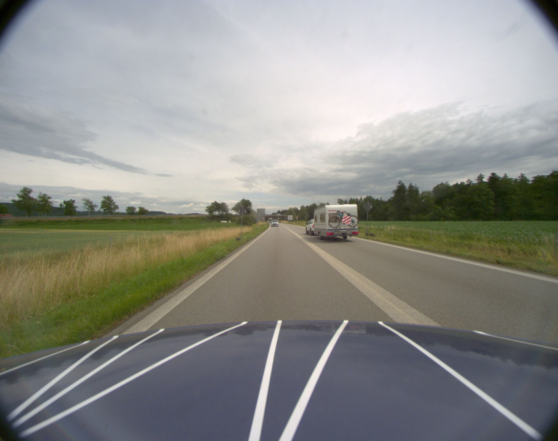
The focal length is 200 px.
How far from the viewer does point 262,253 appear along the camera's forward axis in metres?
10.1

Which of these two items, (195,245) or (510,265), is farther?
(195,245)

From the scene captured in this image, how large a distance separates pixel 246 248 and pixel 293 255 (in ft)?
13.0

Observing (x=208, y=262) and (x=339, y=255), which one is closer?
(x=208, y=262)

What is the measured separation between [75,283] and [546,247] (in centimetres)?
2213

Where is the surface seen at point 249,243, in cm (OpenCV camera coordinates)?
(-241, 159, 1529)

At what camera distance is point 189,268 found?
255 inches

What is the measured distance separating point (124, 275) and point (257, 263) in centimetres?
466

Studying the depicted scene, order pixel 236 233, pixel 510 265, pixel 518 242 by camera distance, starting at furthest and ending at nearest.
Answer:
1. pixel 236 233
2. pixel 518 242
3. pixel 510 265

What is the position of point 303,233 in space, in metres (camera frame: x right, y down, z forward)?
(3.05, 1.33, 25.07)

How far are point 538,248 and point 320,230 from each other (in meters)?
12.3

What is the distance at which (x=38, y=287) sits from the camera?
4.82m

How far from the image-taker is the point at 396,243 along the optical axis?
13.6 metres

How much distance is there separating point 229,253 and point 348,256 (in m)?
5.75

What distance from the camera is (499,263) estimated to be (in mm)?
6997

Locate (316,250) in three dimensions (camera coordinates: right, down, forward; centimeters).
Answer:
(195, 149, 1049)

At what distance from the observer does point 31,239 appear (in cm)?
2248

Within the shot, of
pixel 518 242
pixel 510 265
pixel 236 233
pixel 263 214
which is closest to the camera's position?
pixel 510 265

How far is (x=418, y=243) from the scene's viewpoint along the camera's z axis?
1439 centimetres

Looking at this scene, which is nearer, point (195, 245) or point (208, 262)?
point (208, 262)

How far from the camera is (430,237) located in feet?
53.9

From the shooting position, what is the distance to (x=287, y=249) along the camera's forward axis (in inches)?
447

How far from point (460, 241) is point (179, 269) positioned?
19.9 metres
